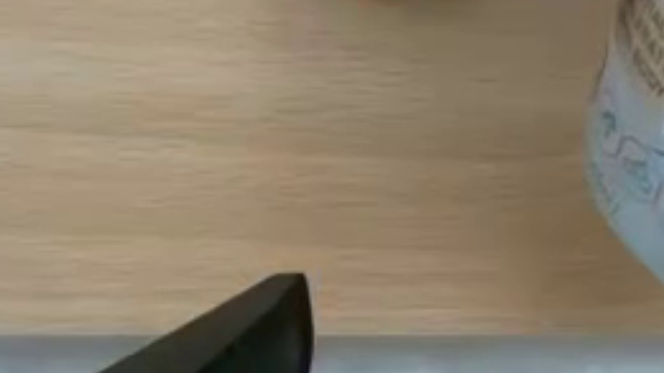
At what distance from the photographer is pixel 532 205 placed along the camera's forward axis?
0.167 m

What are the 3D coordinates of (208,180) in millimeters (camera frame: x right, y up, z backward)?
(-23, 1, -166)

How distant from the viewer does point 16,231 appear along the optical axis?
6.39 inches

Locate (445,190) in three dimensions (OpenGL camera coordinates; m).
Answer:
(0.024, -0.001, -0.168)

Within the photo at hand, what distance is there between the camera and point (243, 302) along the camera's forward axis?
0.099 metres

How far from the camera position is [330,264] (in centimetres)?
16.3

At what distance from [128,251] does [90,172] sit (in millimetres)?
17

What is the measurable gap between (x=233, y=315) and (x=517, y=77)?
0.338 feet

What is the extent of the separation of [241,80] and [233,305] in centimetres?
8.2

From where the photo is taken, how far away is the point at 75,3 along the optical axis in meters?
0.176

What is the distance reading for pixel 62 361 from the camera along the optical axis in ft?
0.657

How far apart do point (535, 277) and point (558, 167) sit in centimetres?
2.4

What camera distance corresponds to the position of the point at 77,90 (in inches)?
6.71

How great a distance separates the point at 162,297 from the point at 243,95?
4.2 cm

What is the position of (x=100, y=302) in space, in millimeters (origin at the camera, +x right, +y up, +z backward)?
(-40, -21, -159)

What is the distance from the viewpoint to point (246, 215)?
0.165m

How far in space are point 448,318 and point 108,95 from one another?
78 mm

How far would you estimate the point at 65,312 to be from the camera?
15.9cm
